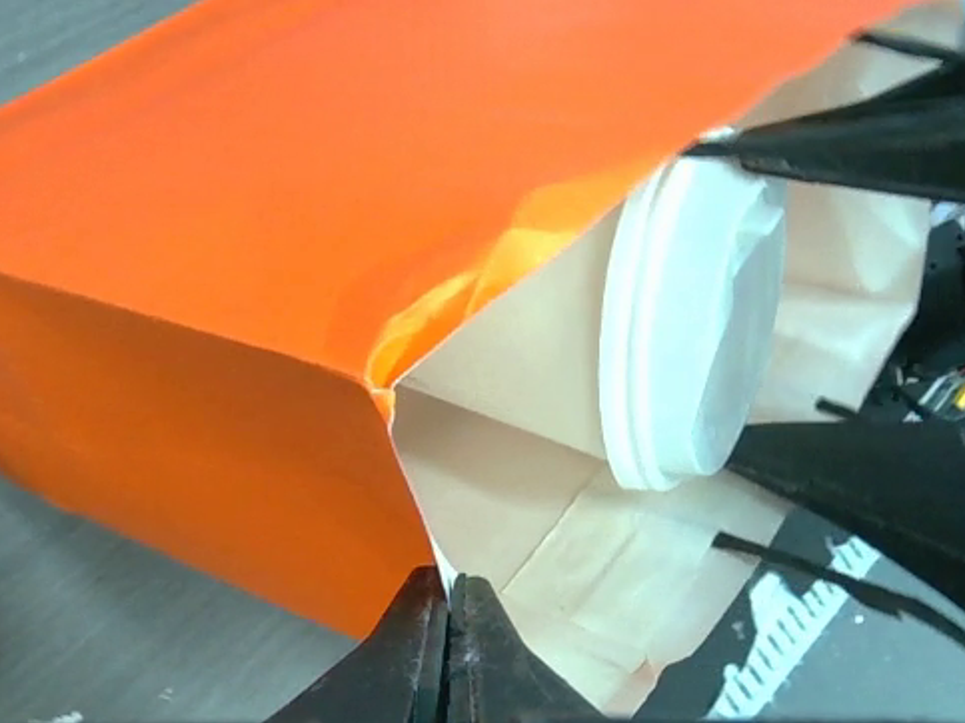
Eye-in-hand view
How far are the fingers' ends from the white lid seen at x=692, y=294 (metres)? Round it. -> 0.08
How far are the fingers' ends from the orange bag seen at x=268, y=170 (metres)? Round it. -> 0.09
